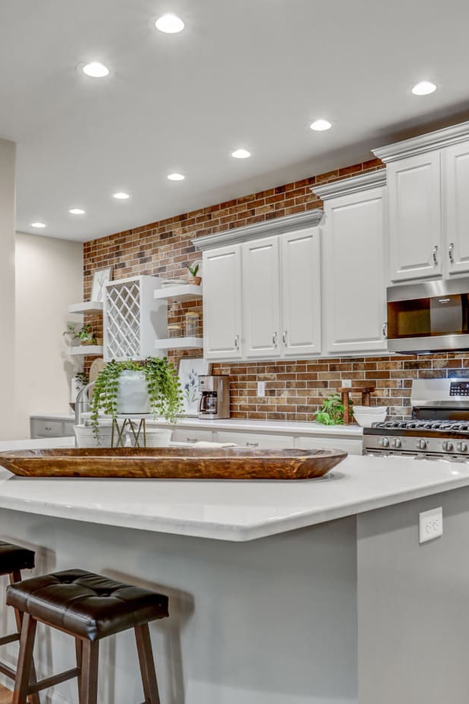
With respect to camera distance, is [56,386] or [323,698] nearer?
[323,698]

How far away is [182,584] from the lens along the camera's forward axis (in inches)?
67.2

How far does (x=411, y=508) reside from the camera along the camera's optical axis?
1522 millimetres

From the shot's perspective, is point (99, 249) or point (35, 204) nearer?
point (35, 204)

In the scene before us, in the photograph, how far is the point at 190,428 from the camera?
4816mm

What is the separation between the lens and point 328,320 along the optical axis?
4271 mm

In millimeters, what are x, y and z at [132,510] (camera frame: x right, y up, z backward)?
(-202, -315, -1251)

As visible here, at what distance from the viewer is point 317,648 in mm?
1397

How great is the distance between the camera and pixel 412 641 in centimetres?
150

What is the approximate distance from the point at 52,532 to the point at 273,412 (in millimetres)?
2976

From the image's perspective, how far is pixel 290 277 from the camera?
452cm

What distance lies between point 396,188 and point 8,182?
94.7 inches

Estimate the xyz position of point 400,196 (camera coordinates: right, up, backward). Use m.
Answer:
(0.97, 0.90, -3.81)

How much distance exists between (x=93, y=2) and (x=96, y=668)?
2517mm

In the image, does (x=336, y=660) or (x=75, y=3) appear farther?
(x=75, y=3)

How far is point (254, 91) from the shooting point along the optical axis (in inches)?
138

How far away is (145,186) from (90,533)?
3.52m

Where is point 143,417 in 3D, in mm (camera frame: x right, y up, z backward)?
(-304, -224, -2149)

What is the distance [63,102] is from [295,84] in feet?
4.09

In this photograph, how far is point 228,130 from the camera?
3.98 meters

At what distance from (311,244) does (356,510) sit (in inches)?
131

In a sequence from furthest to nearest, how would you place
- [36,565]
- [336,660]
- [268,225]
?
1. [268,225]
2. [36,565]
3. [336,660]

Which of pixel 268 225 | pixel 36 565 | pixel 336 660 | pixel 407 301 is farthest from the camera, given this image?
pixel 268 225
